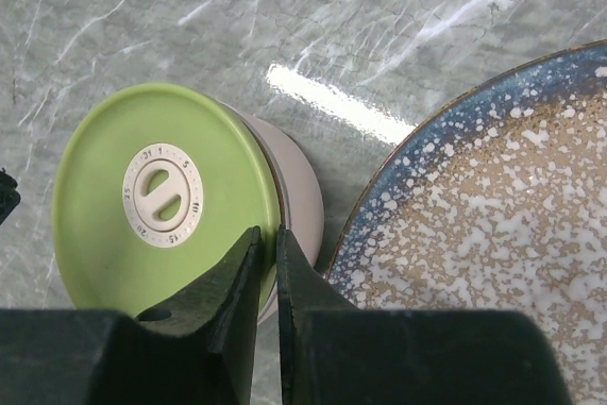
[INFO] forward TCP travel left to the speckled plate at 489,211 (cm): 2.9
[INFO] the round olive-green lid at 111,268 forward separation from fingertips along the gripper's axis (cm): 0.8
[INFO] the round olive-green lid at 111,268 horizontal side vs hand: left
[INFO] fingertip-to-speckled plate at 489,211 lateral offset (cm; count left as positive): -9.7
